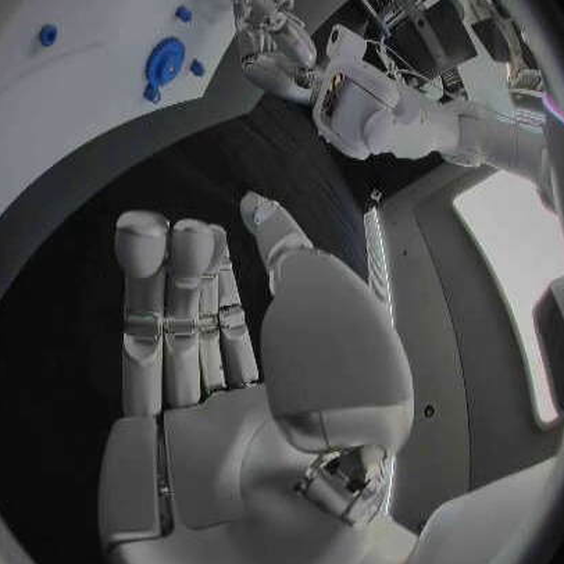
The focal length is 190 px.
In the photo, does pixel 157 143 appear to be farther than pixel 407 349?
No

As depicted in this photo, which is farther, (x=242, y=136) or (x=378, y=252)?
(x=378, y=252)

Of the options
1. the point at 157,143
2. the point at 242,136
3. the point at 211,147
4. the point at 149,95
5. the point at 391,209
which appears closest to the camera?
the point at 149,95

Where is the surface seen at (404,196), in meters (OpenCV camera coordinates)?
(1.677, -0.894, 2.146)

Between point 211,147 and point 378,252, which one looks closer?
point 211,147

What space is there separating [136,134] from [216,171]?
67.0cm

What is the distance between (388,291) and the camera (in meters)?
1.693

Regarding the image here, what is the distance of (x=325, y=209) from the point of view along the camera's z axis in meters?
1.647

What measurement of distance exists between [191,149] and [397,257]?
1.997 m

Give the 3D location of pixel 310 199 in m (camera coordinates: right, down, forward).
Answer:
(0.241, -0.539, 1.473)

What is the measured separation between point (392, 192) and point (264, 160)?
6.981 feet

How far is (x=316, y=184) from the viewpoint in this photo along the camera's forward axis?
5.393 ft

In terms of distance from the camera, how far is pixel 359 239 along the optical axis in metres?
2.144

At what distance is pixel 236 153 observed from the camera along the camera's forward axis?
96.0 cm

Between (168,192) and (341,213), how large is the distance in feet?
5.626

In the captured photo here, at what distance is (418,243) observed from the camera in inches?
65.72

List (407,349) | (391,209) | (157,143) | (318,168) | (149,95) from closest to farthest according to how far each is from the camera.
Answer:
(149,95) < (157,143) < (407,349) < (318,168) < (391,209)

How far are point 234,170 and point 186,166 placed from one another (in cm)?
27.7

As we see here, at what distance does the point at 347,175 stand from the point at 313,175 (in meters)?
1.165

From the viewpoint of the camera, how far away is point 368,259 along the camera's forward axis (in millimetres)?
2115

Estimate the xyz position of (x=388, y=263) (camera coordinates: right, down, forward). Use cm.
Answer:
(115.4, -15.5, 186.2)

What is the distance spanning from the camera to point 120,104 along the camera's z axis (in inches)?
5.20

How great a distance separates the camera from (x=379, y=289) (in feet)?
5.809
